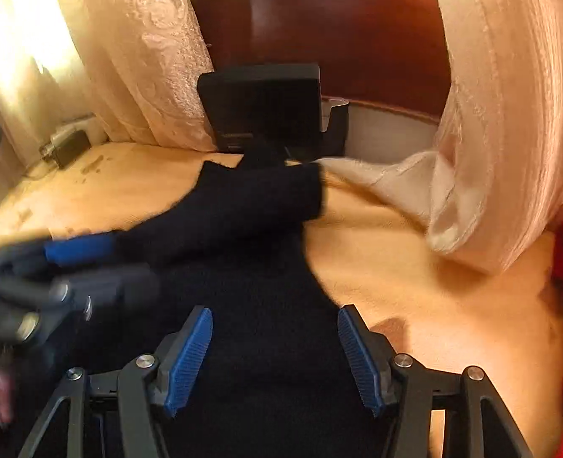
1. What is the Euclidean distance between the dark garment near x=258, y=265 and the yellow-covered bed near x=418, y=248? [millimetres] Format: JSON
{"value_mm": 107}
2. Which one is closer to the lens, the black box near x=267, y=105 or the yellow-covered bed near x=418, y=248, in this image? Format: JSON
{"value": "yellow-covered bed"}
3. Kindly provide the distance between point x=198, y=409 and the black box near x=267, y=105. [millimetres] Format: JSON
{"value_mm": 208}
